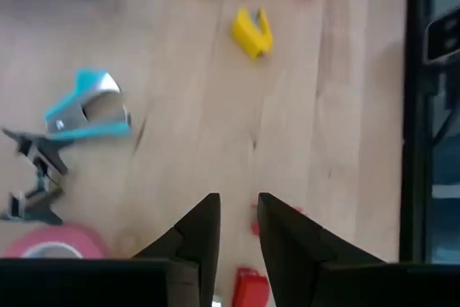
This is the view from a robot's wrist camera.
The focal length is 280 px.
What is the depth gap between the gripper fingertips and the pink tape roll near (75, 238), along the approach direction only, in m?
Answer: approx. 0.043 m
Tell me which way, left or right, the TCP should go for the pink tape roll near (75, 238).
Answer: left
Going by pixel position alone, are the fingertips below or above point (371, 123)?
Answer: below
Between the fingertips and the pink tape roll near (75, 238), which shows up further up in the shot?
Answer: the fingertips
